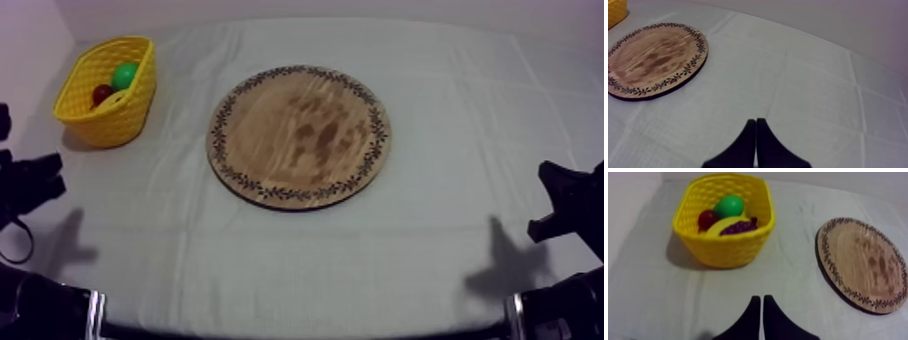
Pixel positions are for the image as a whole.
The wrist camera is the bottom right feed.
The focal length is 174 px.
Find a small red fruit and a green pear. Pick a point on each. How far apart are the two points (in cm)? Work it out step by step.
Small red fruit: at (707, 218), depth ≈ 38.4 cm
Green pear: at (729, 205), depth ≈ 39.5 cm
Difference in the image plane ≈ 5.9 cm
Depth difference = 39.5 - 38.4 = 1.1 cm
Total distance = sqrt(difference in the image plane^2 + depth difference^2) = sqrt(5.9^2 + 1.1^2) = 6.0 cm
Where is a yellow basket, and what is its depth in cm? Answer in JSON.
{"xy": [729, 250], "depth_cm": 29.3}
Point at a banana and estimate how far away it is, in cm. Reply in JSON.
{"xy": [725, 222], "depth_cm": 35.4}
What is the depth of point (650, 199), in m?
0.53
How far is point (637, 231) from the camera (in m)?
0.43
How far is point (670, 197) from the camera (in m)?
0.53
